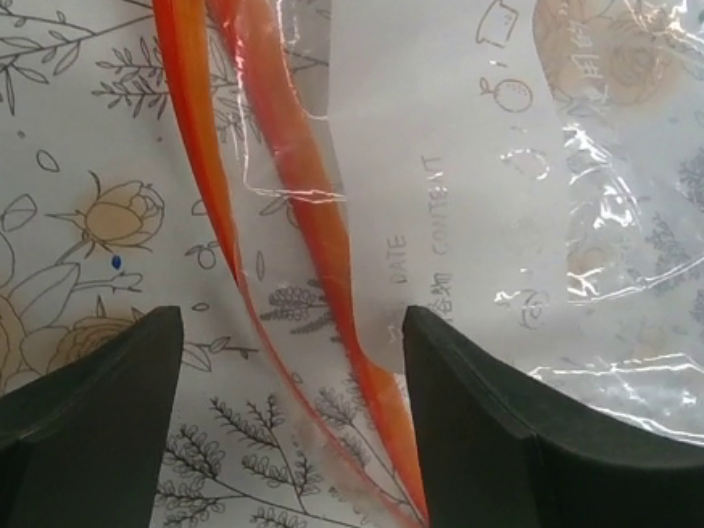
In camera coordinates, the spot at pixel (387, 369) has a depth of 190 millimetres.
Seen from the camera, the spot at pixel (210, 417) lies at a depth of 177 millimetres.
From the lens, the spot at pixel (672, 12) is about 191 millimetres away.
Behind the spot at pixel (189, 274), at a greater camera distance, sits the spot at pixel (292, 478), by 29 millimetres.
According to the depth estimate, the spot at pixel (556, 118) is 187 millimetres from the camera.
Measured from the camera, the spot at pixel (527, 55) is 178 millimetres away.
